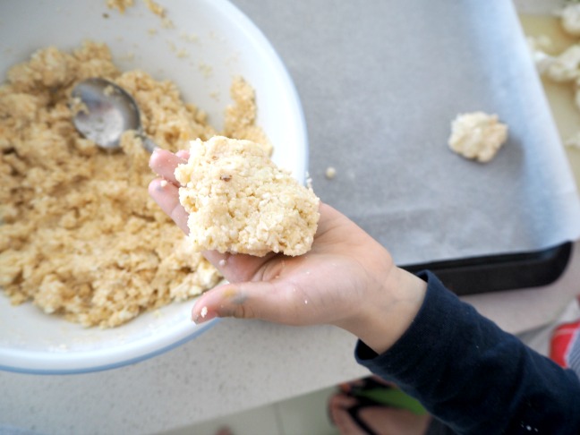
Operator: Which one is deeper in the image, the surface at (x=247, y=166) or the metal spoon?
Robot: The metal spoon.
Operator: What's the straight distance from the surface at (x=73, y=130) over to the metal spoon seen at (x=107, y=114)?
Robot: 2.5 cm.
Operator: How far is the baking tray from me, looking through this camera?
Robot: 41.0 cm.
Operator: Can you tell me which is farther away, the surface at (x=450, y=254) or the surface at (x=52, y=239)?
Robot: The surface at (x=450, y=254).
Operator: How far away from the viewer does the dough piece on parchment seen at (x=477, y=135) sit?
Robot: 44.1 cm.
